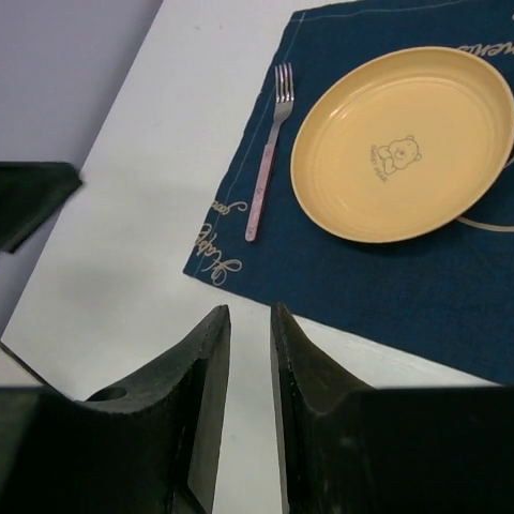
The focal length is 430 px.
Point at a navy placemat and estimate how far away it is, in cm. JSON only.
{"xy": [441, 297], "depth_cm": 33.6}
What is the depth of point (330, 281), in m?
0.392
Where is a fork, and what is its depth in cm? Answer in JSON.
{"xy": [282, 70], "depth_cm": 50.2}
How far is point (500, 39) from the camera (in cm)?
38.0
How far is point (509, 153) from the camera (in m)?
0.318
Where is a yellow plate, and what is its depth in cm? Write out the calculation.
Pixel: (406, 141)
Endpoints: (297, 197), (509, 91)
Size in pixels = √((509 - 297)² + (197 - 91)²) = 237 px
True size ≈ 19.6 cm
Depth = focal length · true size / size in pixels = 430 · 19.6 / 237 = 35.6 cm
